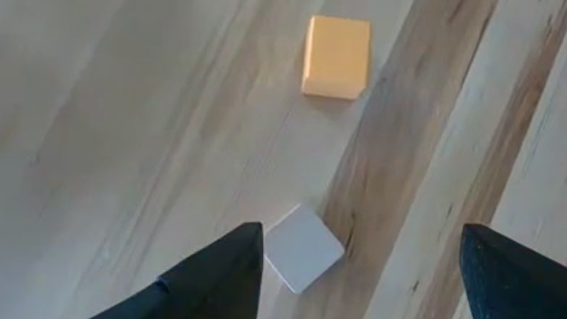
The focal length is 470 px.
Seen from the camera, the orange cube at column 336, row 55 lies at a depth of 21.5cm.
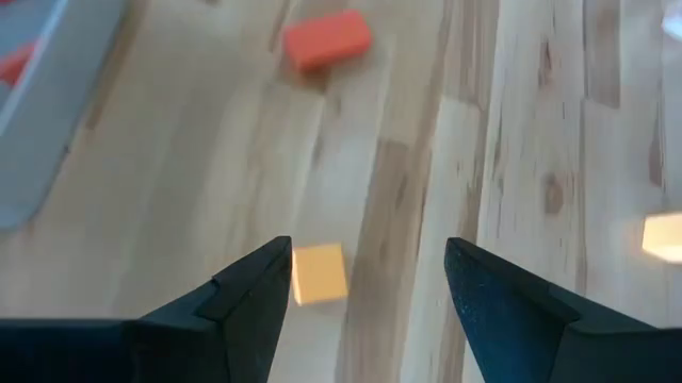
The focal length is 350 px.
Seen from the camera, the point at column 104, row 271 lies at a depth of 19.4cm.
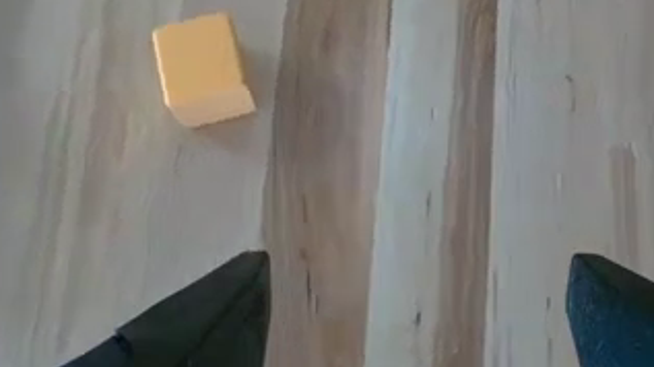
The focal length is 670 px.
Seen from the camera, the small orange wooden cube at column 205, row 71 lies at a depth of 24.0cm.
